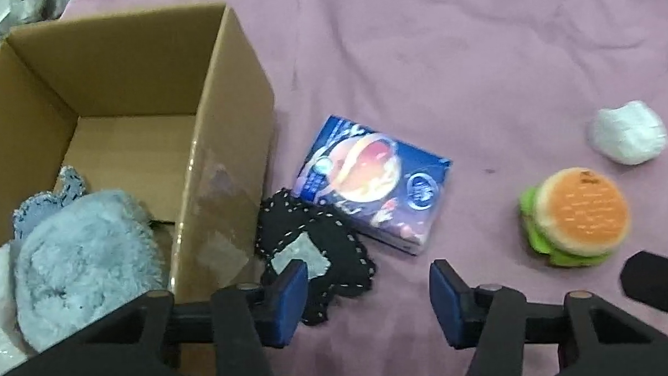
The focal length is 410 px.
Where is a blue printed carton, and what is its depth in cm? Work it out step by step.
Pixel: (388, 184)
Endpoints: (307, 157), (436, 209)
Size in pixels = √((436 - 307)² + (209 - 157)²) = 139 px
Actual size ≈ 7.2 cm
Depth = focal length · actual size / size in pixels = 410 · 7.2 / 139 = 21.2 cm
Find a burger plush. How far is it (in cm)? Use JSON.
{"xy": [575, 217], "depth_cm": 19.0}
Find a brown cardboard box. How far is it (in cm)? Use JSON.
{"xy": [157, 104], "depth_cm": 22.3}
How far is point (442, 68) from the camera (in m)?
0.264
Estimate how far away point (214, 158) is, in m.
0.148
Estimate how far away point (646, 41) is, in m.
0.290
